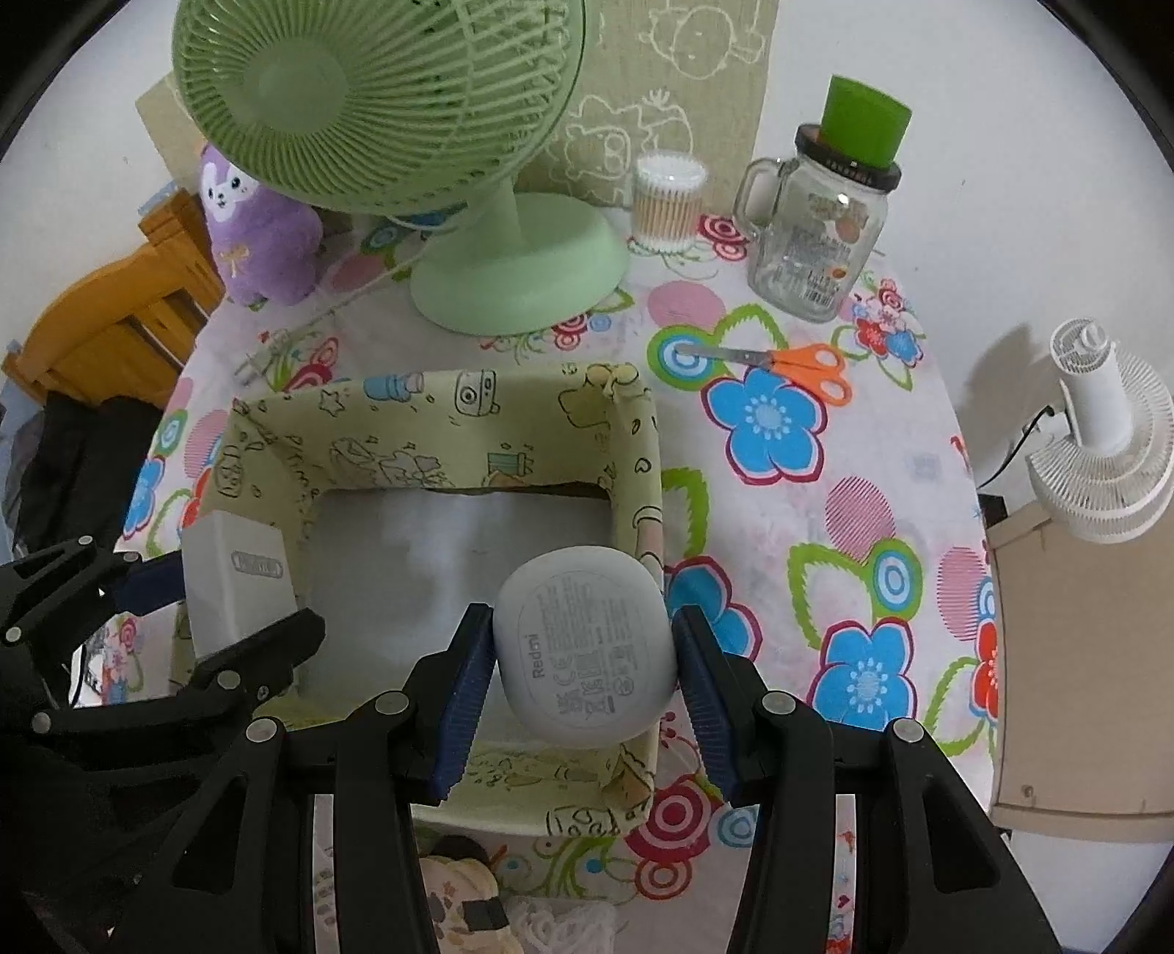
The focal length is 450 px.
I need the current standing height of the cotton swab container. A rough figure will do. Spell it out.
Seven centimetres
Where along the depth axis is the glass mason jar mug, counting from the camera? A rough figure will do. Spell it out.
Twenty-one centimetres
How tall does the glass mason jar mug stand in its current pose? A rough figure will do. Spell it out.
Thirteen centimetres
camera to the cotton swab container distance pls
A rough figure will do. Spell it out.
Twenty-seven centimetres
